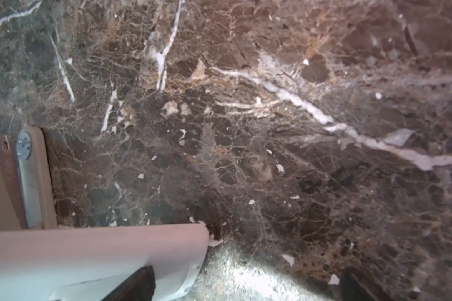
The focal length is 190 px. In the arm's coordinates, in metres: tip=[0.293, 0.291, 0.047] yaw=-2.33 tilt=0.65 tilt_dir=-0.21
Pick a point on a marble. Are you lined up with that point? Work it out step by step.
Marble: pixel (200, 147)
Going straight down, the gripper lands at: (261, 254)
Error right in the picture ≈ -0.046 m
Error up in the picture ≈ 0.070 m
Picture right, in the arm's axes = (cos(yaw), sin(yaw)) = (cos(-2.33), sin(-2.33)) = (-0.688, -0.725)
Picture up, in the arm's axes = (-sin(yaw), cos(yaw)) = (0.725, -0.688)
Move = error right × picture right + error up × picture up = -0.046 × (-0.688, -0.725) + 0.070 × (0.725, -0.688) = (0.082, -0.015) m
New position = tip + move = (0.293, 0.291) + (0.082, -0.015) = (0.375, 0.276) m
Distance to move = √(0.082² + (-0.015)²) = 0.083 m
Lined up (within 0.02 m)? 0.083 ≥ 0.02, so no
